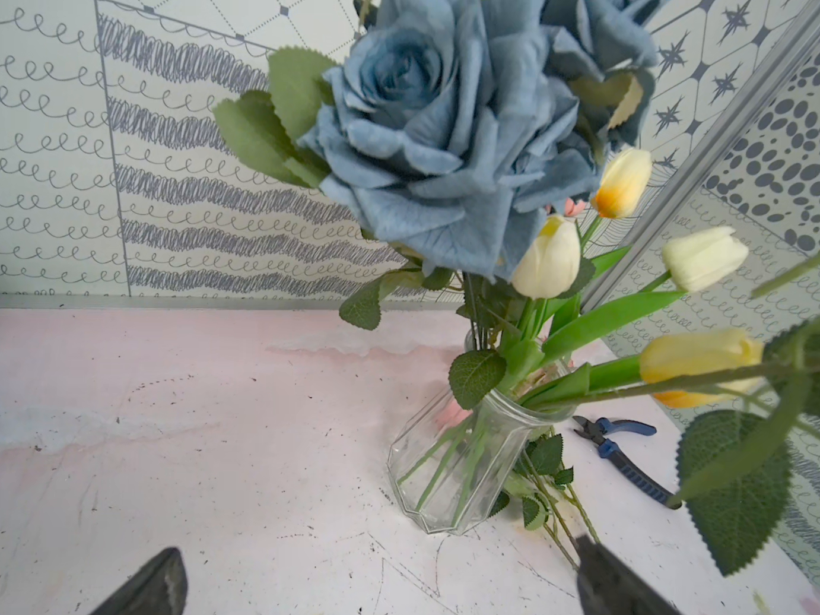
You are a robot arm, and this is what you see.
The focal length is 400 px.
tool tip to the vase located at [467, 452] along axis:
18.7 cm.
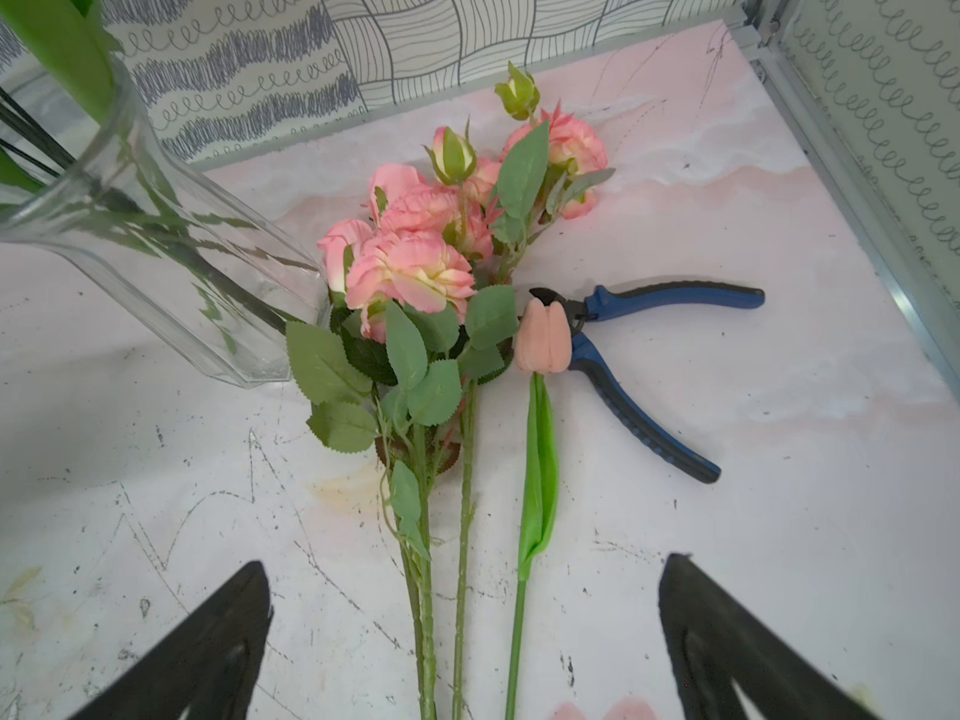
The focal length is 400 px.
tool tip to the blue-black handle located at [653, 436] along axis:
12.9 cm.
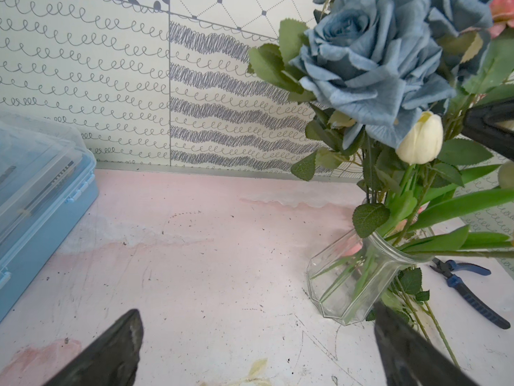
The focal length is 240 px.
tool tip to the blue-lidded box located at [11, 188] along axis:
19.7 cm.
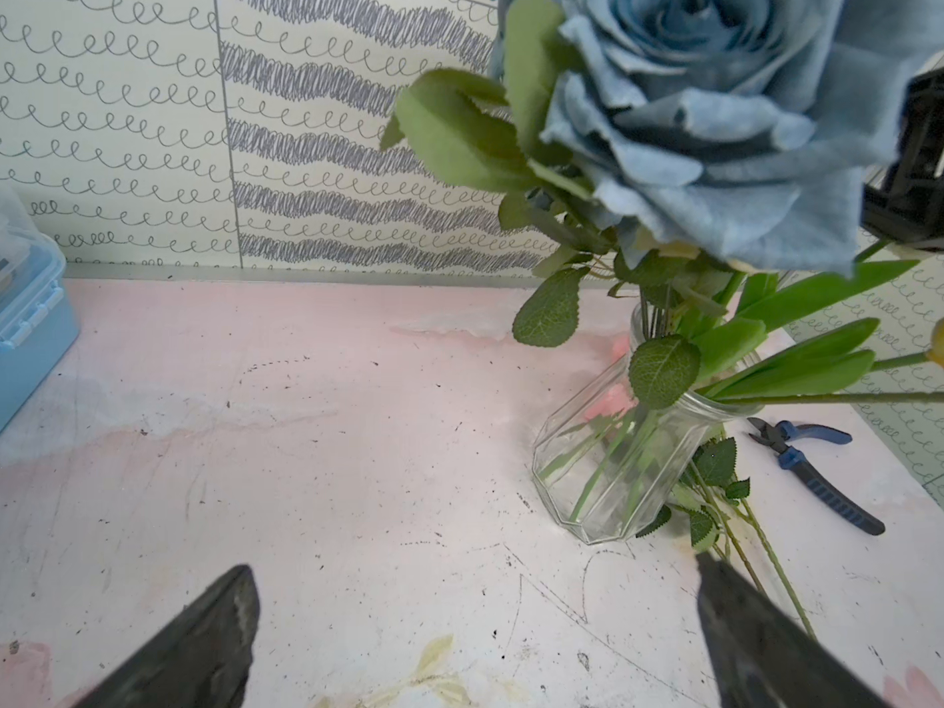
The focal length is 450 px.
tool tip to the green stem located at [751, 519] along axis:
24.4 cm.
